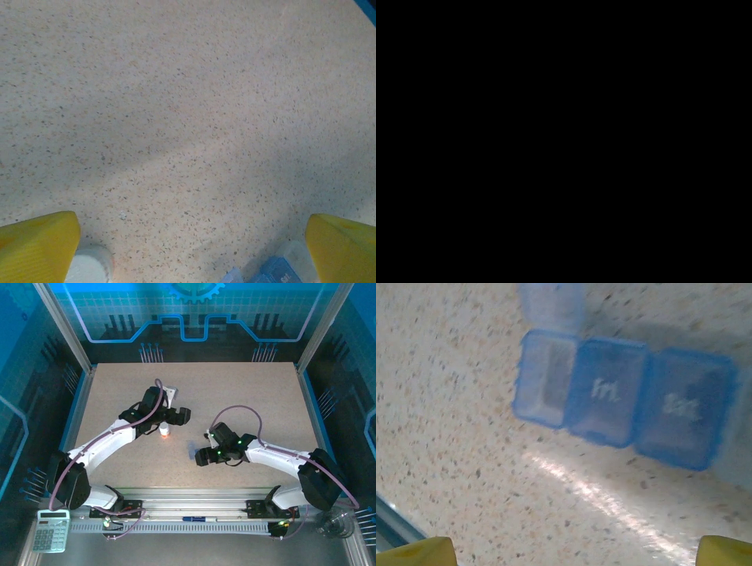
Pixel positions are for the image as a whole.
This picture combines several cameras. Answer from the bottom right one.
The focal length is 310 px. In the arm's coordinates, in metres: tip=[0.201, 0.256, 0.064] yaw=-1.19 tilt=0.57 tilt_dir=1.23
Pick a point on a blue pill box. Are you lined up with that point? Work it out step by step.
Blue pill box: pixel (624, 403)
Where the gripper would land: (627, 502)
Gap right in the image: about 0.005 m
Gap up in the image: about 0.044 m
Image right, in the arm's axes = (cos(yaw), sin(yaw)) = (cos(-1.19), sin(-1.19)) = (0.372, -0.928)
Image up, in the arm's axes = (-sin(yaw), cos(yaw)) = (0.928, 0.372)
Move = gap right * image right + gap up * image up = 0.005 * (0.372, -0.928) + 0.044 * (0.928, 0.372) = (0.043, 0.012) m
Target = tip + move = (0.201, 0.256) + (0.043, 0.012) = (0.244, 0.268) m
Distance to move = sqrt(0.043^2 + 0.012^2) = 0.045 m
Lined up (within 0.02 m)? 0.045 >= 0.02, so no
